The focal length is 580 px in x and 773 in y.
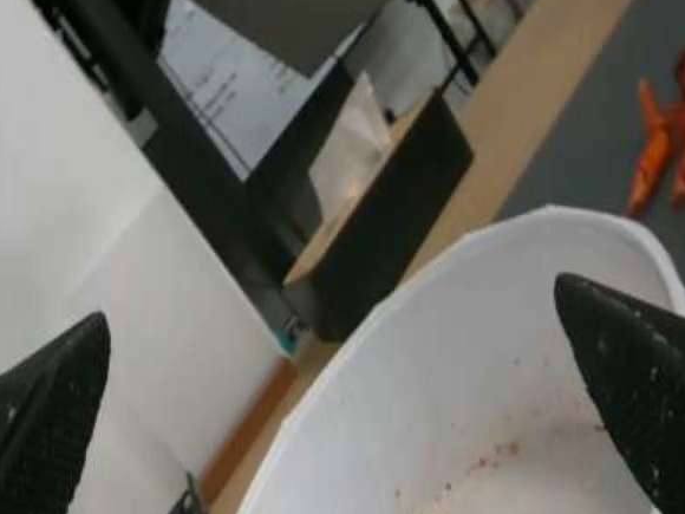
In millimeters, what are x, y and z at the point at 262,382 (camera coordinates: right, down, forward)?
(-101, 119, 726)

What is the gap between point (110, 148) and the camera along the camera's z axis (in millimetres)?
663

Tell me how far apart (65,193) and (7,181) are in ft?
0.212

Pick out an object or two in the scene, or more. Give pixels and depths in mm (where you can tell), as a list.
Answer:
- empty white container [471,464]
- black tissue box [382,214]: 616 mm

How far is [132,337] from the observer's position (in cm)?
68.0

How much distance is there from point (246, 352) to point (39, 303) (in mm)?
251

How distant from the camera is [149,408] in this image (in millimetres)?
688

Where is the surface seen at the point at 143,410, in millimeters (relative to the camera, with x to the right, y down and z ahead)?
(-244, 142, 687)

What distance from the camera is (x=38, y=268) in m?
0.643

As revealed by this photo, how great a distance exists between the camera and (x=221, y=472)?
687 millimetres

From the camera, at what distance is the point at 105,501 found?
2.225 feet

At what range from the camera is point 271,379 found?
28.67 inches

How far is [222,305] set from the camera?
27.98 inches
